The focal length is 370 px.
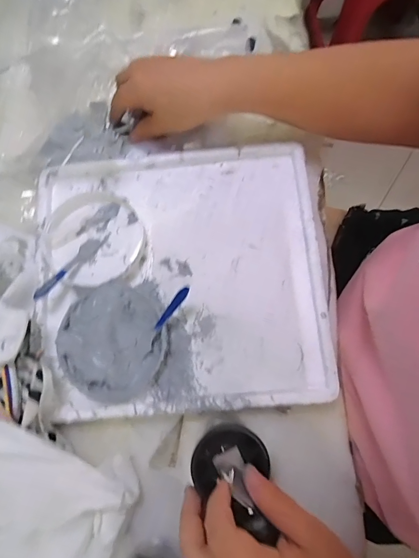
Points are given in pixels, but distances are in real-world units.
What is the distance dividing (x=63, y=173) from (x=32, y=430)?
0.25 metres

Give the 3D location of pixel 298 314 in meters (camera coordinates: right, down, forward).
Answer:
(0.083, 0.033, 0.343)

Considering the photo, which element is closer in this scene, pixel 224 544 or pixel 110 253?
pixel 224 544

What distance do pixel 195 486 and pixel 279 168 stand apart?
0.987 feet

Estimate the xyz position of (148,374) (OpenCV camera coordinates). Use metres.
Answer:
(-0.055, 0.086, 0.333)

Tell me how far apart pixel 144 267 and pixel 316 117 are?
0.23 m

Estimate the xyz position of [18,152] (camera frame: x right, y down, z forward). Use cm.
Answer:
(-22.3, -14.8, 42.9)

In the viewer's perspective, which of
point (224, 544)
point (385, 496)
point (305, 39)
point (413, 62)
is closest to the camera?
point (224, 544)

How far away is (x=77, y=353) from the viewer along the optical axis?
0.33 meters

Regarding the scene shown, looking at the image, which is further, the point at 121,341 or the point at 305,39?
the point at 305,39

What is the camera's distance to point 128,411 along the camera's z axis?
12.64 inches

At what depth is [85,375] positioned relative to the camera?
1.079ft

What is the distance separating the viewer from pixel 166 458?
0.33 metres

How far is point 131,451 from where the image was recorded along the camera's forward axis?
33.0 cm

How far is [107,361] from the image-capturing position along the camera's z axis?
332 millimetres

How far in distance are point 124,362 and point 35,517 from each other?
13.4cm

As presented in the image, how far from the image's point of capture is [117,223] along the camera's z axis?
0.37m

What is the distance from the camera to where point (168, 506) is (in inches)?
12.59

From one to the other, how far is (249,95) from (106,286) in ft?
0.74

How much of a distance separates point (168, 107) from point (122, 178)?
0.279ft

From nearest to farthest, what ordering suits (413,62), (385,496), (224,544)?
(224,544) < (385,496) < (413,62)

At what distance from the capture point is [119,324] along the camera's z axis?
1.115 feet

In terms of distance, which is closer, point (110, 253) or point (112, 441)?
point (112, 441)
